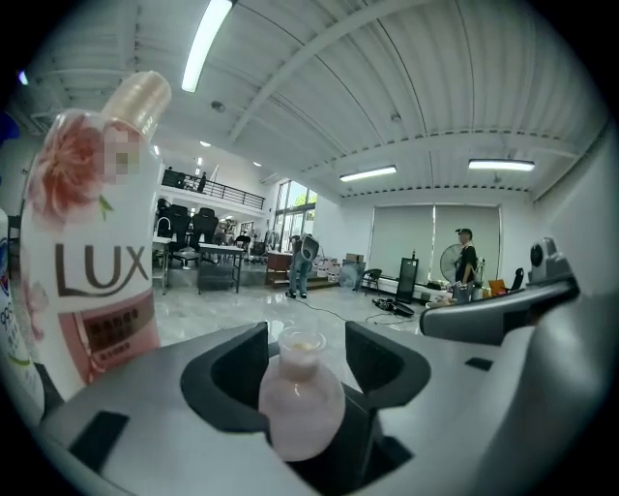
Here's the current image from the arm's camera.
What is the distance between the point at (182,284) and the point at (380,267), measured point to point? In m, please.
About 5.032 meters apart.

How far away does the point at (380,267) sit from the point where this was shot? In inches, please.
Somewhere near 169.1 inches.

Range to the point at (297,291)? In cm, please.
Maybe 306.6 centimeters.

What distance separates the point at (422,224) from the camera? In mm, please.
Approximately 3523 millimeters.

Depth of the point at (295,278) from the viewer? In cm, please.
The camera is 287.4 centimeters from the point at (295,278).

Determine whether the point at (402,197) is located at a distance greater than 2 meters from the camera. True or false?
true

